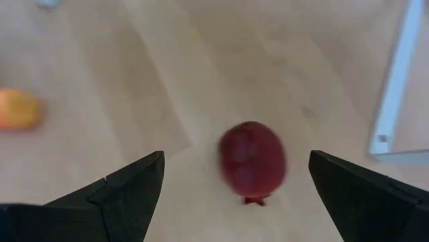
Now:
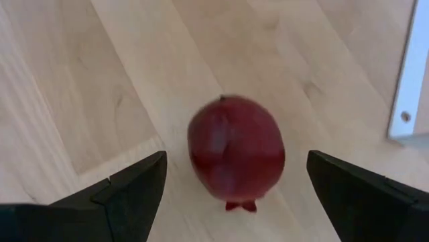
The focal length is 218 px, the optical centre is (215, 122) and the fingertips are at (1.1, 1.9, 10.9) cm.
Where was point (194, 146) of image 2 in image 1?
[224, 156]
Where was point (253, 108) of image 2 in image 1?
[267, 133]
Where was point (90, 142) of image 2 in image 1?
[139, 148]
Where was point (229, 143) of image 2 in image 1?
[250, 156]
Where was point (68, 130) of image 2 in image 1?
[124, 139]
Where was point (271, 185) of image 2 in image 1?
[277, 186]
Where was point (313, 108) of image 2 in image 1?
[310, 128]
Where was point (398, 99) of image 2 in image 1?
[376, 125]
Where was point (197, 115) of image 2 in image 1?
[226, 134]
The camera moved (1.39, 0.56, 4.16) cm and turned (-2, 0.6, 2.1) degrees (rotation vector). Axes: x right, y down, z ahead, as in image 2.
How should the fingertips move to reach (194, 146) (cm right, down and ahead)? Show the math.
Match in image 1: (224, 156)
Lens distortion: small
Corrected for the turn = (224, 156) rotated by (2, -0.6, -2.1) degrees = (223, 148)
Parallax in x = 223 - 194 = 29 px
Pixels from centre = 223 - 215 = 8 px
Depth = (focal length × move right - pixels from centre × move ahead) / parallax = (218 × 1.39 - 8 × 4.16) / 29 = (303.02 - 33.28) / 29 = 269.74 / 29 = 9.3 cm
Right of the camera = (x - centre x) × depth / focal length = (194 - 215) × 9.3 / 218 = -0.9 cm
Down from the camera = (y - centre y) × depth / focal length = (146 - 122) × 9.3 / 218 = 1.0 cm
From the fingertips = (right, down, depth) - fingertips = (-0.9, 1.0, 9.3) - (1.1, 1.9, 10.9) = (-2.0, -0.9, -1.6) cm
Would the fingertips close on that exact spot? maybe
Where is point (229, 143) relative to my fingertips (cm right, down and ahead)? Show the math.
Match in image 1: (250, 156)
Lens distortion: small
Corrected for the turn = (250, 156) rotated by (2, -0.6, -2.1) degrees = (249, 147)
Parallax in x = 249 - 229 = 20 px
Pixels from centre = 249 - 215 = 34 px
Depth = (focal length × move right - pixels from centre × move ahead) / parallax = (218 × 1.39 - 34 × 4.16) / 20 = (303.02 - 141.44) / 20 = 161.58 / 20 = 8.1 cm
Right of the camera = (x - centre x) × depth / focal length = (229 - 215) × 8.1 / 218 = 0.5 cm
Down from the camera = (y - centre y) × depth / focal length = (143 - 122) × 8.1 / 218 = 0.8 cm
From the fingertips = (right, down, depth) - fingertips = (0.5, 0.8, 8.1) - (1.1, 1.9, 10.9) = (-0.6, -1.1, -2.8) cm
Would the fingertips close on that exact spot? no
